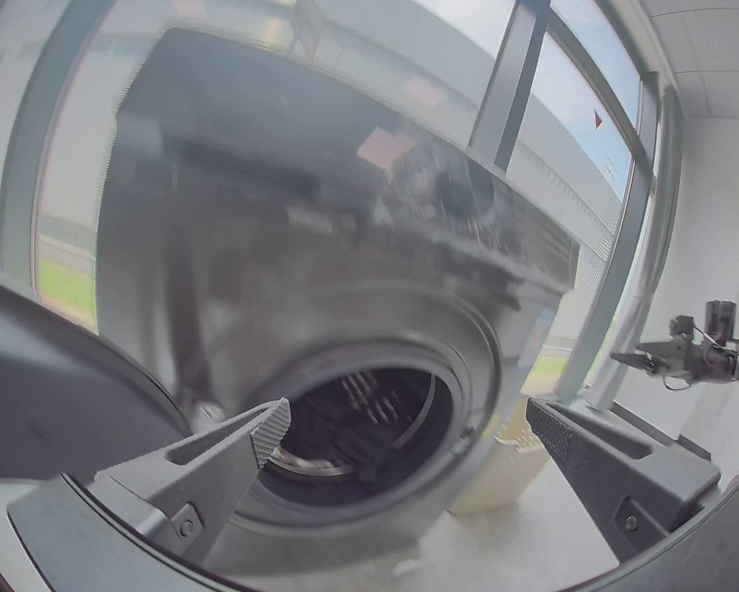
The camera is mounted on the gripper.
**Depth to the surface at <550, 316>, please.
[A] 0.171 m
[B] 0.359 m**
B

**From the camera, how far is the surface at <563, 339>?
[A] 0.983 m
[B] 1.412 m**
B

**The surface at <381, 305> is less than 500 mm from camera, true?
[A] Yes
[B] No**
A

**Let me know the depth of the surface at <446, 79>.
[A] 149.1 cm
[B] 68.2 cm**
B

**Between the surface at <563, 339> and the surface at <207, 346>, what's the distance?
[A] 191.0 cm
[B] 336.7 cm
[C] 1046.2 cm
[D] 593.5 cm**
A

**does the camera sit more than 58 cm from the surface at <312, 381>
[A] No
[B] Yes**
A

